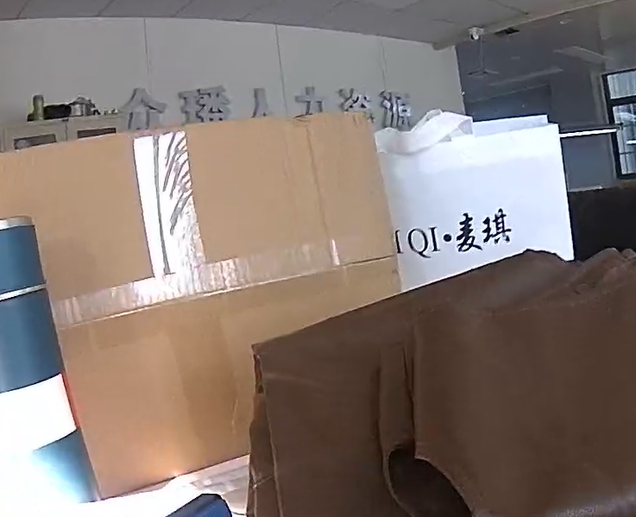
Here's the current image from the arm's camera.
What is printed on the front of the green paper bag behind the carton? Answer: The bag is white; its visible print reads "QI·麦琪".
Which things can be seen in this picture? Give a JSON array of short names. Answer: ["cardboard box", "shopping bag", "brown leather-look item", "blue and white cylinder", "wall lettering", "cabinet", "ceiling camera", "window"]
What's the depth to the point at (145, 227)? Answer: 47.7 cm
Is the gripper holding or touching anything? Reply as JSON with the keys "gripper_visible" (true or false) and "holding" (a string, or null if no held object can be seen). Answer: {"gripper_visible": false, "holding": null}
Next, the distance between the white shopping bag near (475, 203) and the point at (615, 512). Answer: 48.7 cm
